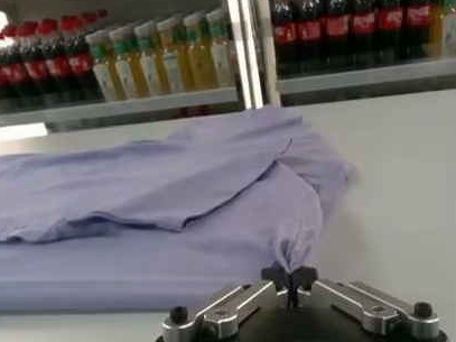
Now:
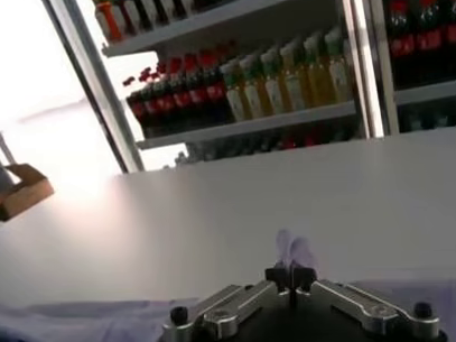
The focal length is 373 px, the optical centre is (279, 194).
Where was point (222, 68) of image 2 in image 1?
[87, 38]
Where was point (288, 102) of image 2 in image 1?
[166, 83]
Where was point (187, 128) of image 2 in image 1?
[44, 105]
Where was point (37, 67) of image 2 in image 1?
out of view
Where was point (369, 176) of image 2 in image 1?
[240, 148]
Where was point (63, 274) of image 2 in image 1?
out of view
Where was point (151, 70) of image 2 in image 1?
out of view
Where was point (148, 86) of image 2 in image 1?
out of view
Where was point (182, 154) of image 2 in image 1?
[39, 137]
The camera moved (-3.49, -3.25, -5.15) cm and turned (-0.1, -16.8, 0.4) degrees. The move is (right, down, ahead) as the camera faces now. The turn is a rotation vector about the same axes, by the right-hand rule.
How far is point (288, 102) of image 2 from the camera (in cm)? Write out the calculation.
Match in image 1: (166, 83)
Lens distortion: small
With the camera's turn undone = (166, 83) rotated by (0.1, 16.8, -0.4) degrees = (278, 87)
Disparity in y = 87 - 102 = -15 px
Pixels from centre = 87 - 194 = -107 px
Depth = (focal length * move down - pixels from centre * move ahead) / disparity = (373 * (-3.25) - (-107) * (-5.15)) / (-15) = (-1212.25 - 551.05) / (-15) = -1763.3 / (-15) = 117.6 cm
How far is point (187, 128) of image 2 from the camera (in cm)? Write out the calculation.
Match in image 1: (44, 105)
Lens distortion: small
With the camera's turn undone = (44, 105) rotated by (0.1, 16.8, -0.4) degrees = (176, 116)
Disparity in y = 116 - 128 = -12 px
Pixels from centre = 116 - 194 = -78 px
Depth = (focal length * move down - pixels from centre * move ahead) / disparity = (373 * (-3.25) - (-78) * (-5.15)) / (-12) = (-1212.25 - 401.7) / (-12) = -1613.95 / (-12) = 134.5 cm
